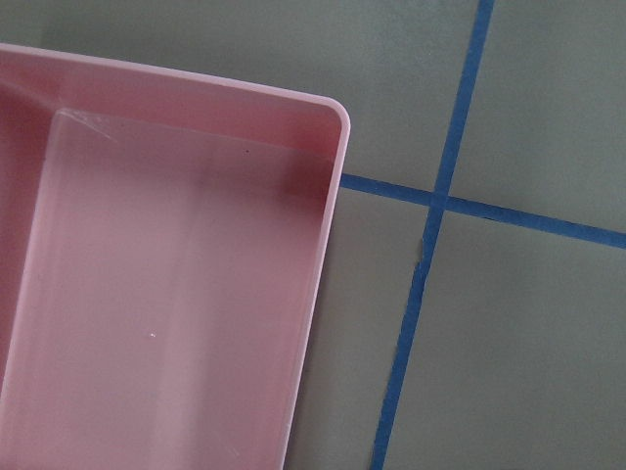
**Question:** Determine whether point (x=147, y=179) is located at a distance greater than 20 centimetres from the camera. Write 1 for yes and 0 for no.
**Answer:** 1

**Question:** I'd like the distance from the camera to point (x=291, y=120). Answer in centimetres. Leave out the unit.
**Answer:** 26.2

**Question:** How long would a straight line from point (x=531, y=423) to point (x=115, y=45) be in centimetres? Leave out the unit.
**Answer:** 40.7

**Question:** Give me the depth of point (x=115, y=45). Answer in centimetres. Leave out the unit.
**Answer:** 34.4

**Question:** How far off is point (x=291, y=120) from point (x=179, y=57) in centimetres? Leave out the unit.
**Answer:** 13.4

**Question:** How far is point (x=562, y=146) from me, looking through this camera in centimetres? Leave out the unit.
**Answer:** 30.9

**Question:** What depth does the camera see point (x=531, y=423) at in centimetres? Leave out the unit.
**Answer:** 31.0

